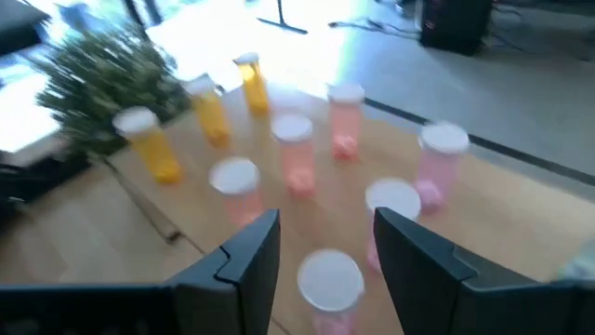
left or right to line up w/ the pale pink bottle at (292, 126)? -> Left
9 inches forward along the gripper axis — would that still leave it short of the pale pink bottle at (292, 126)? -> No
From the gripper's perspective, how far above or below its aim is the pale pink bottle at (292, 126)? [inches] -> 0.4 inches up
